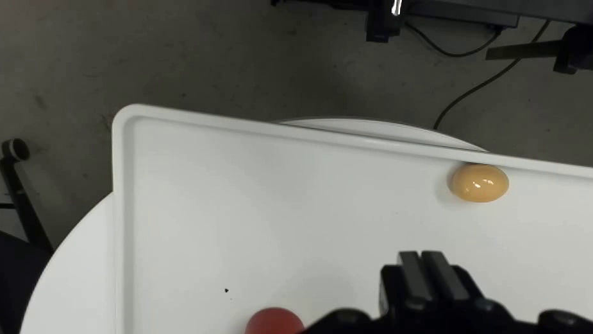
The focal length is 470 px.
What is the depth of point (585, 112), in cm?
135.5
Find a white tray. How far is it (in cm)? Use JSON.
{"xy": [271, 209], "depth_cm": 59.5}
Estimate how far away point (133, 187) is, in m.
0.583
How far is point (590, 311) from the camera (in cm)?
64.4
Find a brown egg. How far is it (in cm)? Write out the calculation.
Location: (479, 182)
Edges: (451, 181), (508, 184)
Size in pixels = √((508 - 451)² + (184 - 181)²) = 57 px
Actual size ≈ 6.5 cm
Depth = focal length × actual size / size in pixels = 470 × 6.5 / 57 = 53.6 cm
